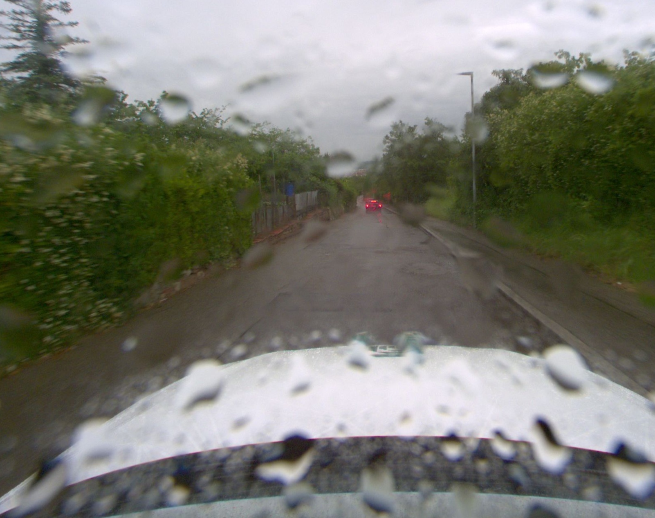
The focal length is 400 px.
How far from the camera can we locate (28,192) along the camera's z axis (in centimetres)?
411

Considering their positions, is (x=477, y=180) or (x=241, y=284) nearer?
(x=241, y=284)

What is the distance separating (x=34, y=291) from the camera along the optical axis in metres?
4.59

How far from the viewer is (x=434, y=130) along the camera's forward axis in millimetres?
31580

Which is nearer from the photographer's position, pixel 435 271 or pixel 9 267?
pixel 9 267

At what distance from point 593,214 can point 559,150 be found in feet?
6.26

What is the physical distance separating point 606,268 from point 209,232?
23.7 feet

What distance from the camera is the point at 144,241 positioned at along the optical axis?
6.04m

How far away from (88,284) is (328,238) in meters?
10.8

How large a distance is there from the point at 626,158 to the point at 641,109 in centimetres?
83

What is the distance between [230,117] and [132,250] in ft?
104

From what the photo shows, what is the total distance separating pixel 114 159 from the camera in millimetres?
5019

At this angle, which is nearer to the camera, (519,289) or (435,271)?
(519,289)

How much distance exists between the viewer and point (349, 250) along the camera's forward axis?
11645mm

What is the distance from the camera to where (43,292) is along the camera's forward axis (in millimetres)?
4594

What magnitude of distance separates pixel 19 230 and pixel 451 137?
108 ft

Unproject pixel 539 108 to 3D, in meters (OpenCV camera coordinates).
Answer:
(5.21, -3.58, 8.69)

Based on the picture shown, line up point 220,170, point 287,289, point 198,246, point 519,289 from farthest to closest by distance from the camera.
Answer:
point 220,170 > point 198,246 > point 287,289 > point 519,289

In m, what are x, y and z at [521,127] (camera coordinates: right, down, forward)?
(4.91, -3.23, 9.12)

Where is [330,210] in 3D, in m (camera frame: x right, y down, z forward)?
(0.36, -3.36, 27.26)

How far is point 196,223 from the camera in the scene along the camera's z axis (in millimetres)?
7898

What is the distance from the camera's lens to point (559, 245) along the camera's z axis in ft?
22.9

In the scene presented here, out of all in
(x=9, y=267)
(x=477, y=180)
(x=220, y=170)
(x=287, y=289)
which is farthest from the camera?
(x=477, y=180)
